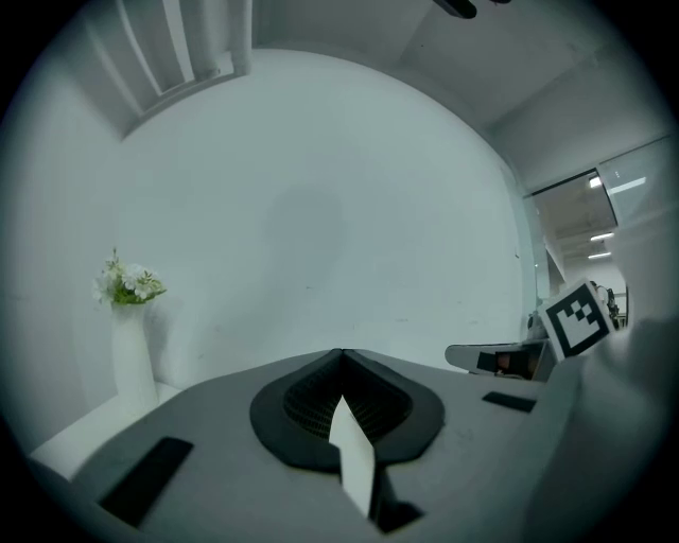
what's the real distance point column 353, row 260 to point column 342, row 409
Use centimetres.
about 40.3 cm

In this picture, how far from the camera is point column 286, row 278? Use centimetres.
about 38.2 cm

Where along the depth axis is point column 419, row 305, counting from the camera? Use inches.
about 18.8 in

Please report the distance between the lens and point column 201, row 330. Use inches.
about 12.0 in

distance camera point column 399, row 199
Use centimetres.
about 50.7 cm

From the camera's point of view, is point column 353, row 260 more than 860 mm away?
no

